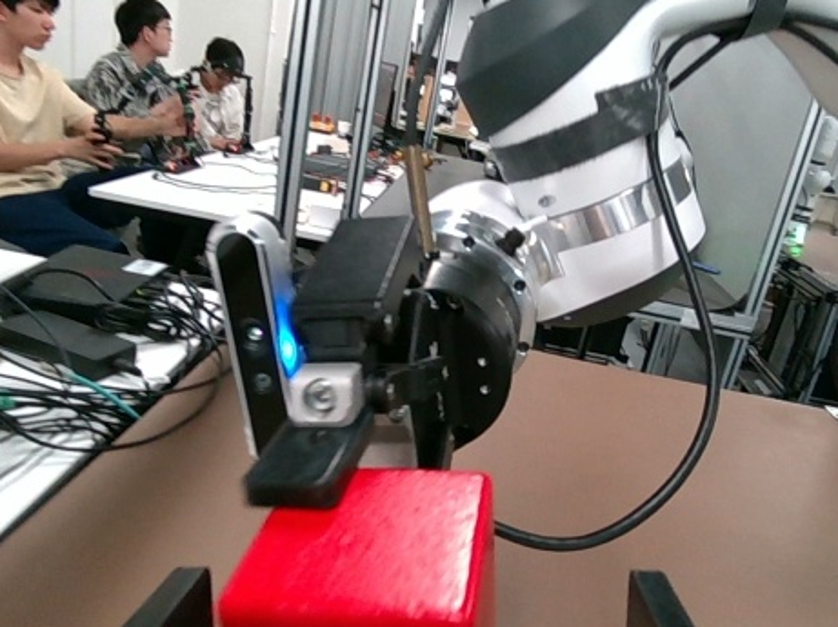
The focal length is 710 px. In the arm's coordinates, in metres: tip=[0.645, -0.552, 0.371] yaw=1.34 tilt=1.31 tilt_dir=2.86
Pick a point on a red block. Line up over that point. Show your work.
Red block: at (359, 602)
Spot straight below the gripper: (421, 594)
Error right in the picture ≈ -0.014 m
Error up in the picture ≈ 0.000 m
Picture right, in the arm's axes = (cos(yaw), sin(yaw)) = (cos(1.34), sin(1.34)) = (0.229, 0.973)
Picture up, in the arm's axes = (-sin(yaw), cos(yaw)) = (-0.973, 0.229)
Move = error right × picture right + error up × picture up = -0.014 × (0.229, 0.973) + 0.000 × (-0.973, 0.229) = (-0.003, -0.014) m
Target = tip + move = (0.645, -0.552) + (-0.003, -0.014) = (0.642, -0.566) m
Distance to move = √((-0.003)² + (-0.014)²) = 0.014 m
Already lined up (within 0.02 m)? 0.014 < 0.02, so yes
